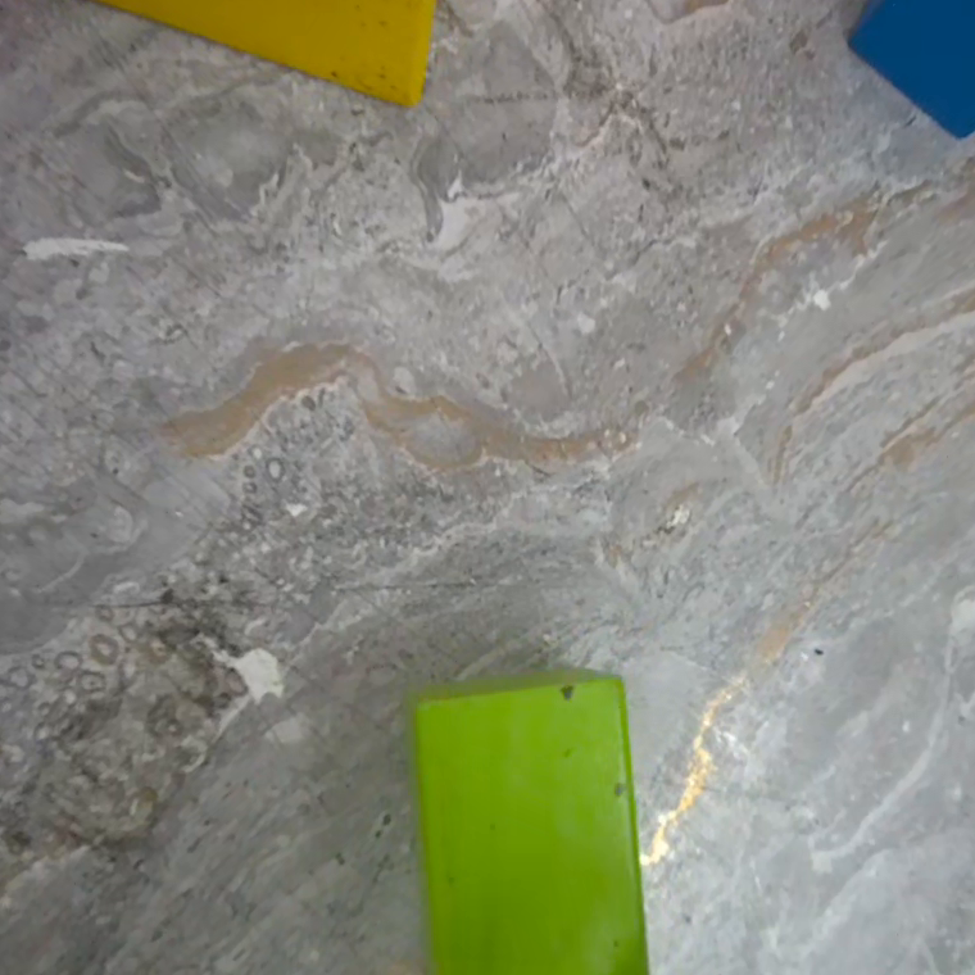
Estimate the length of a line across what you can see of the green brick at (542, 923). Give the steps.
Real size ≈ 3.0 cm
Edge pixels: (427, 933), (645, 915)
Size in pixels = √((645 - 427)² + (933 - 915)²) = 219 px
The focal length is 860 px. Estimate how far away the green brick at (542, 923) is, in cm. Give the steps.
Depth = focal length × real size / size in pixels = 860 × 3.0 / 219 = 11.8 cm
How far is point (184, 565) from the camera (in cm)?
13.1
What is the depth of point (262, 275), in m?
0.14
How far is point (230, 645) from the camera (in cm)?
13.3
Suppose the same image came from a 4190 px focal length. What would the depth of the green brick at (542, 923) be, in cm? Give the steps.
Depth = focal length × real size / size in pixels = 4190 × 3.0 / 219 = 57.4 cm
